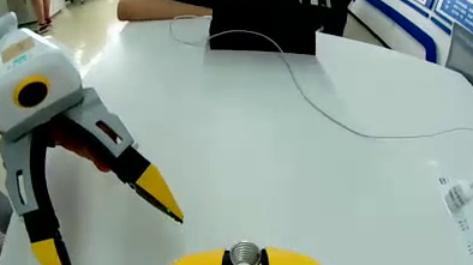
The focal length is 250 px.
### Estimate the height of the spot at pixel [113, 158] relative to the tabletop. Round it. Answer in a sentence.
It's 8 cm up.

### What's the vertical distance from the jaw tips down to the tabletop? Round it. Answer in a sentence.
The tips are 10 cm up.

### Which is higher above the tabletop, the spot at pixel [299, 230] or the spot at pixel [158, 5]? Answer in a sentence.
It's the spot at pixel [158, 5].

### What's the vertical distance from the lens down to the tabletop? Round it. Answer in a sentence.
The camera is at 23 cm.

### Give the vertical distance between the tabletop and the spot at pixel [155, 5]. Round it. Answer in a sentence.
Its height is 3 cm.

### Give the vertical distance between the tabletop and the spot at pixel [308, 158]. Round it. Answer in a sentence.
It's 0 cm up.

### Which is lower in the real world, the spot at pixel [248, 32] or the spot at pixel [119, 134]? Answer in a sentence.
The spot at pixel [248, 32] is lower.

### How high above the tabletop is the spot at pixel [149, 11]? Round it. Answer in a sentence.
Its height is 2 cm.

